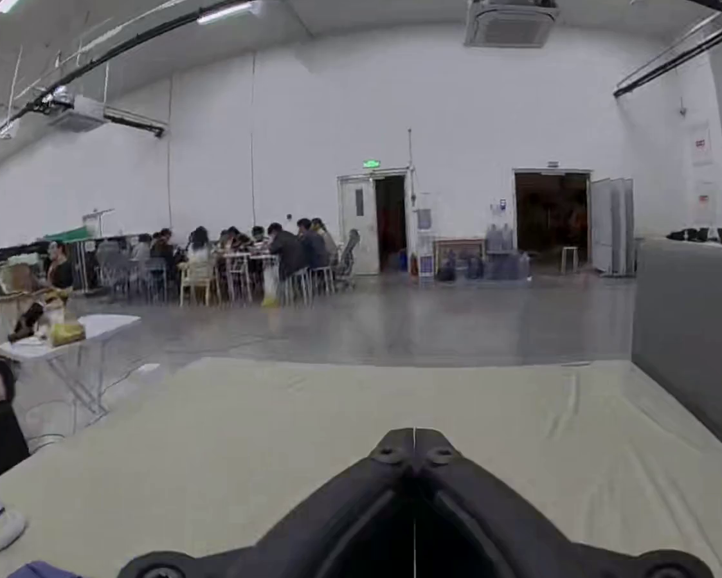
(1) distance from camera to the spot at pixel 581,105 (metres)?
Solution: ~5.72 m.
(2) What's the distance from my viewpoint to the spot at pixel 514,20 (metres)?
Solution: ~2.97 m.
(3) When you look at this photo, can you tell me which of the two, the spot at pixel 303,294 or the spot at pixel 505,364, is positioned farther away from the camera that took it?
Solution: The spot at pixel 303,294.
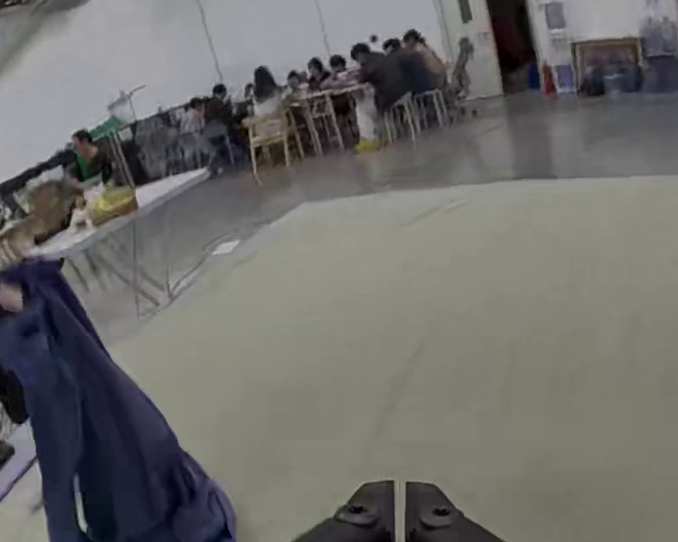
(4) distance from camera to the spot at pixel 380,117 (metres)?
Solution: ~4.88 m.
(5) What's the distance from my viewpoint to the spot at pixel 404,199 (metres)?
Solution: ~1.44 m.
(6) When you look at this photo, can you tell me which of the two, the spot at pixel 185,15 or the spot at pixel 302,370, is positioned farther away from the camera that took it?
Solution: The spot at pixel 185,15.
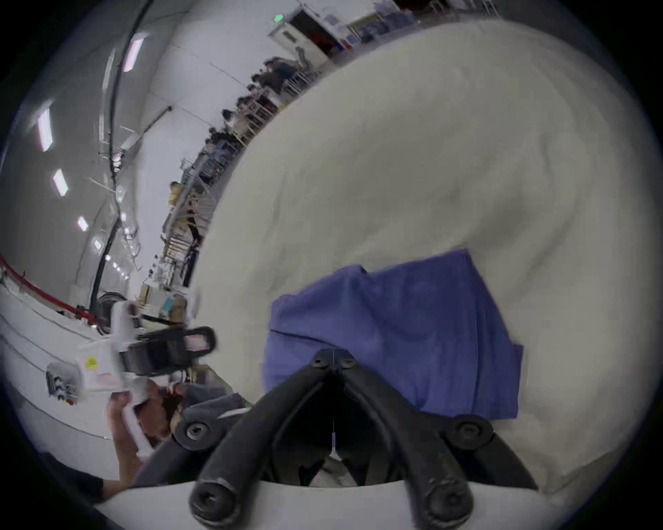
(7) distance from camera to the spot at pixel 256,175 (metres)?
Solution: ~0.73 m.
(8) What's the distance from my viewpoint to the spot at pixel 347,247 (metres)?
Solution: ~0.27 m.
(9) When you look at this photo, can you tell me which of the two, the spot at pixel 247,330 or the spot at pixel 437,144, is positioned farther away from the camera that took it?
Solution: The spot at pixel 247,330.
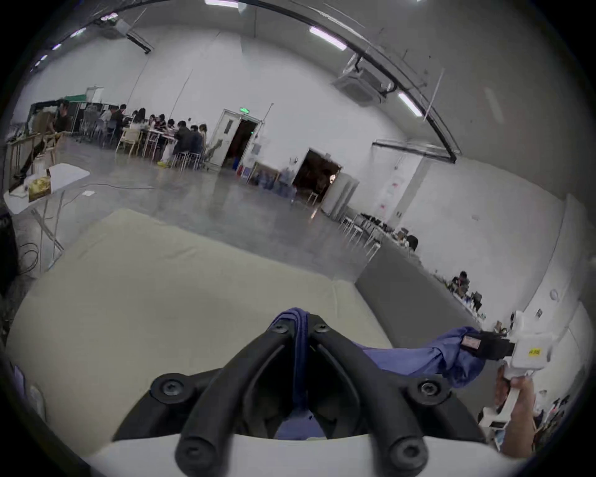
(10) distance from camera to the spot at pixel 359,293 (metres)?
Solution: ~1.43 m.
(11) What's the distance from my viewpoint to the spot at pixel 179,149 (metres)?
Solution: ~3.17 m.
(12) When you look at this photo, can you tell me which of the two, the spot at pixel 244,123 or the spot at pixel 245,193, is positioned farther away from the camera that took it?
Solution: The spot at pixel 244,123.
